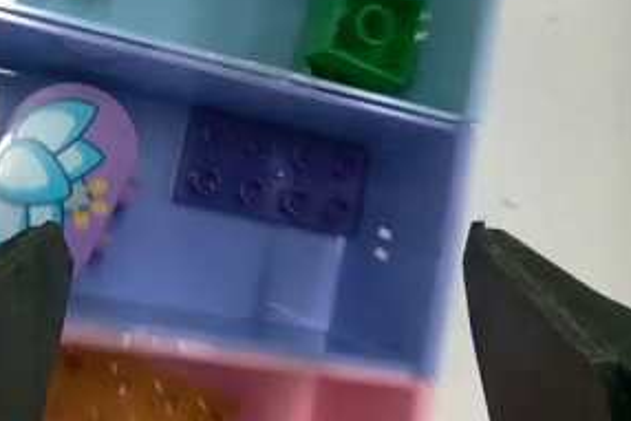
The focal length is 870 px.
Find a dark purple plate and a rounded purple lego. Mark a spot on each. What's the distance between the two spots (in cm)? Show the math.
Dark purple plate: at (274, 166), depth: about 29.9 cm
Rounded purple lego: at (45, 177), depth: about 25.1 cm
Gap in the image plane: about 6.5 cm
Depth gap = 29.9 - 25.1 = 4.8 cm
Total distance = sqrt(gap in the image plane^2 + depth gap^2) = sqrt(6.5^2 + 4.8^2) = 8.1 cm
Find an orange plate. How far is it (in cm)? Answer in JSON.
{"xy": [135, 413], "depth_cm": 27.6}
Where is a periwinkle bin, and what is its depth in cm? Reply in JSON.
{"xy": [415, 252], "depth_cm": 26.3}
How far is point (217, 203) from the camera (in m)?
0.293
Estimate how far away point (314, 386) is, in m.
0.304
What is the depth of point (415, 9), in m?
0.293
